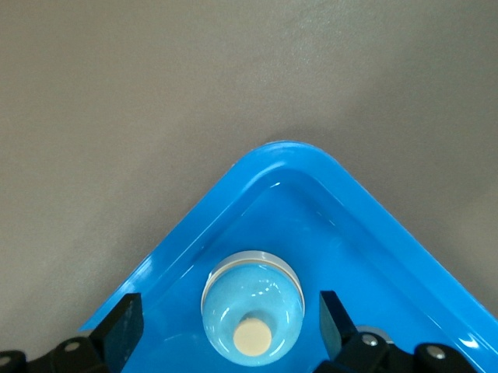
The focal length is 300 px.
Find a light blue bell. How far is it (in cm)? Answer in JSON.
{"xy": [253, 311], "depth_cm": 15.7}
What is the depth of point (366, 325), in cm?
19.1
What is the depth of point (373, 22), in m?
0.177
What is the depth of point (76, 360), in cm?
9.6
